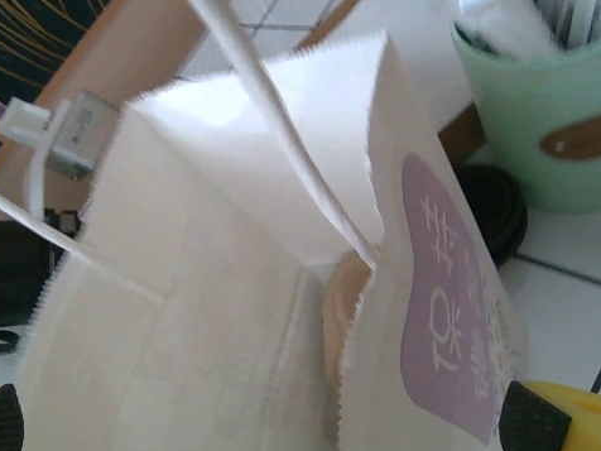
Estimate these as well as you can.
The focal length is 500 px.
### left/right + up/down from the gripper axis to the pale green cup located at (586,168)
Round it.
right by 21 cm, down by 3 cm

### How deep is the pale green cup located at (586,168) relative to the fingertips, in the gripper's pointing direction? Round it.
22 cm

